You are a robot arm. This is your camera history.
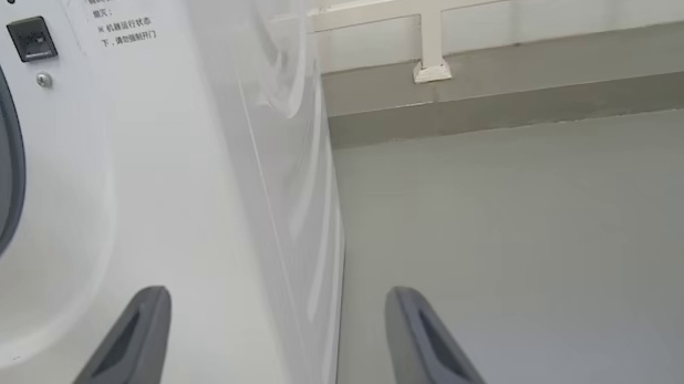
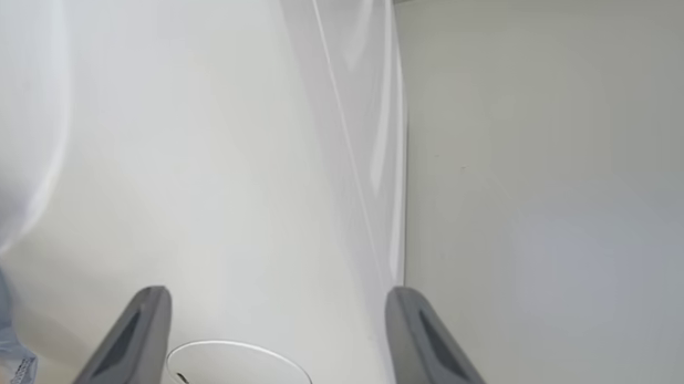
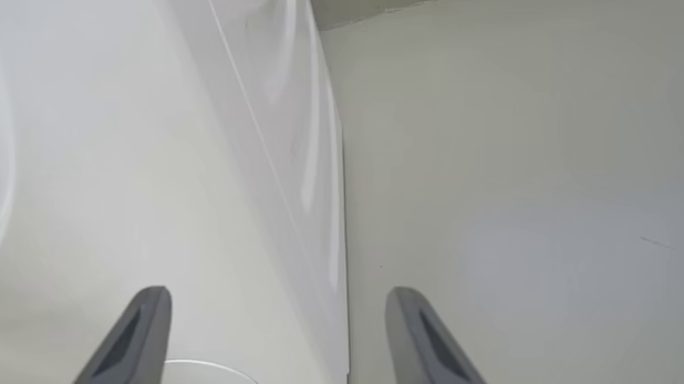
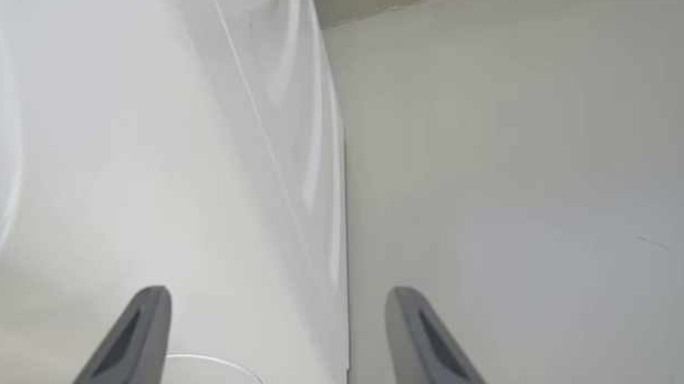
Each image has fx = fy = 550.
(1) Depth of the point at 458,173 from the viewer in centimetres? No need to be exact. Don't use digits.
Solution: Sixty-one centimetres
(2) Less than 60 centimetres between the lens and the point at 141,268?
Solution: Yes
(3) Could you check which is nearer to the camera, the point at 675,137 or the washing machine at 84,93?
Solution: The washing machine at 84,93
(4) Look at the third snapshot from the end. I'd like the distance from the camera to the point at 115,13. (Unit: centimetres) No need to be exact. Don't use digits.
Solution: Eighteen centimetres
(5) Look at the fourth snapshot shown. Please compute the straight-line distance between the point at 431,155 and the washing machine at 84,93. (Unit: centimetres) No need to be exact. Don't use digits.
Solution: Forty-seven centimetres
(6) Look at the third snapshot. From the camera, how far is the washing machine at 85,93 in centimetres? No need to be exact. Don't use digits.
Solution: Twenty-one centimetres
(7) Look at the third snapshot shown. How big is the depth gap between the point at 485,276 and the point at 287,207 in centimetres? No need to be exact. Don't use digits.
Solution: Eighteen centimetres
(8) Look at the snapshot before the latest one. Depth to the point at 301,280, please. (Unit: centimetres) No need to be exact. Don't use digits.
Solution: Thirty-three centimetres
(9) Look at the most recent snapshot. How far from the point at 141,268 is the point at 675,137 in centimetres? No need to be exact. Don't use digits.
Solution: Fifty-four centimetres
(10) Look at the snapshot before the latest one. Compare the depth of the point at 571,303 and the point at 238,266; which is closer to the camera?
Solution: The point at 238,266
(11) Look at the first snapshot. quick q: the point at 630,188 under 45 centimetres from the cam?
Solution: No
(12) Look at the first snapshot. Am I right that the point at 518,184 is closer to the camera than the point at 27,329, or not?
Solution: No
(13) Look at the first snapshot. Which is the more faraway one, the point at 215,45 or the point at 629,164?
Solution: The point at 629,164
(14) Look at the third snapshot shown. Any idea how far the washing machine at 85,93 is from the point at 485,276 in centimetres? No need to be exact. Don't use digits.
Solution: Thirty-nine centimetres
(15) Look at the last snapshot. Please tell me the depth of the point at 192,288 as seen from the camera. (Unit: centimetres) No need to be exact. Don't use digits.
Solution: Thirty-one centimetres
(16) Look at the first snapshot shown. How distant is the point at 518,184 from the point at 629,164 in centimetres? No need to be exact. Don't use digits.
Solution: Sixteen centimetres
